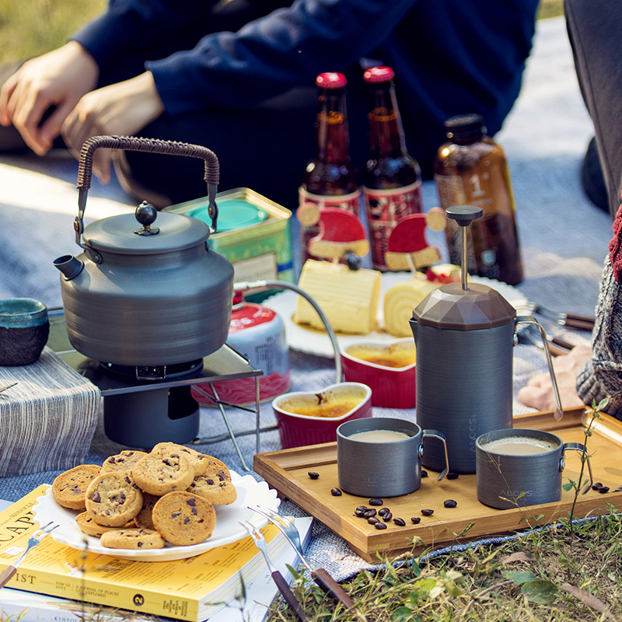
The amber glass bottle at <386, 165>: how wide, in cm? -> about 6.2 cm
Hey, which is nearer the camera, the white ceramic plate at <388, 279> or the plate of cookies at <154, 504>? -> the plate of cookies
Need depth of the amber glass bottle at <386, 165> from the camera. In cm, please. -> about 159.3 cm
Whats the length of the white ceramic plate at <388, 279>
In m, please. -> about 0.268 m
